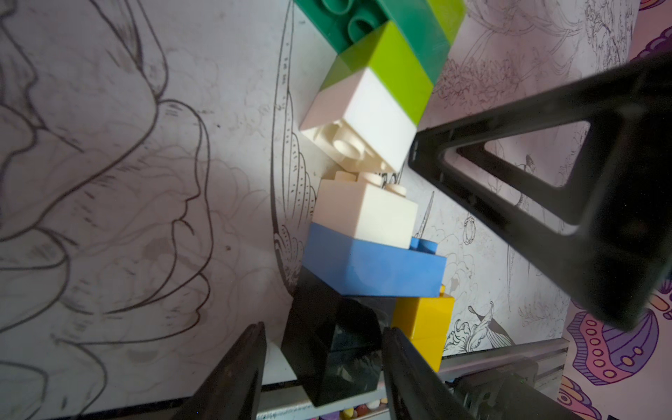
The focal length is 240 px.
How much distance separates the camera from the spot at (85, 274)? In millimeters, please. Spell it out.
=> seventy millimetres
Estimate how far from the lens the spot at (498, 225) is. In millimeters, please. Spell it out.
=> eighty-three millimetres
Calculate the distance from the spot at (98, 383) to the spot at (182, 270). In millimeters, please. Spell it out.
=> forty millimetres
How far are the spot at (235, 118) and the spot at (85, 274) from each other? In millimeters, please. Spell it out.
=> sixty-five millimetres
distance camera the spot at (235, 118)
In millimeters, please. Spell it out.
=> eighty-seven millimetres
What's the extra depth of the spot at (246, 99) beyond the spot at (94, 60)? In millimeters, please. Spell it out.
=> twenty-two millimetres
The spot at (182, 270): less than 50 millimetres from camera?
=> no
